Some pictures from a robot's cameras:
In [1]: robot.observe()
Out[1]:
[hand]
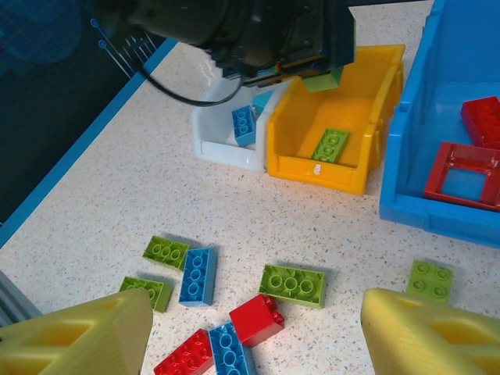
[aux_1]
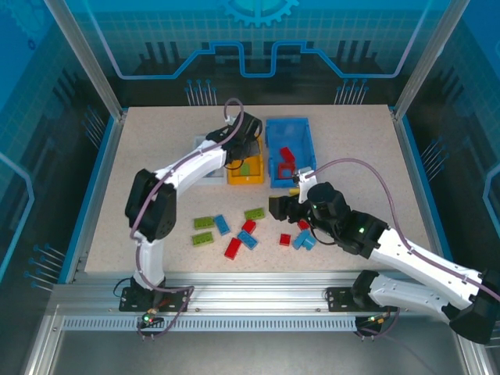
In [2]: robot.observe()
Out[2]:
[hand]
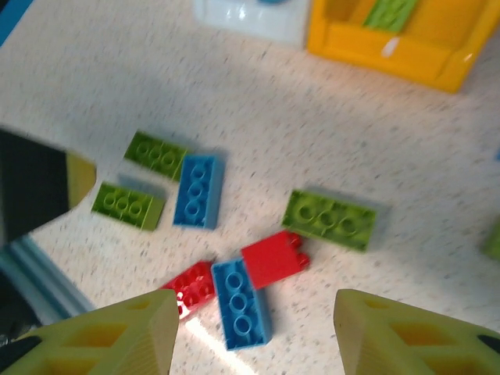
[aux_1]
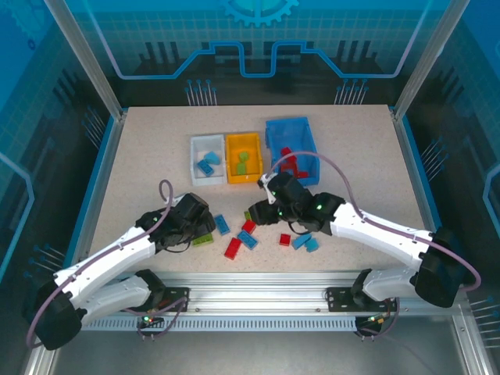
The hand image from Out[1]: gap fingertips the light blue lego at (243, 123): 38.6 centimeters.
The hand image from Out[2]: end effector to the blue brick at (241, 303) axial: 10.3 centimeters.
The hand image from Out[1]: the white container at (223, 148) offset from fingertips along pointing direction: 33.0 centimeters.
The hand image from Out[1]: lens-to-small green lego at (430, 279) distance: 26.5 centimeters.
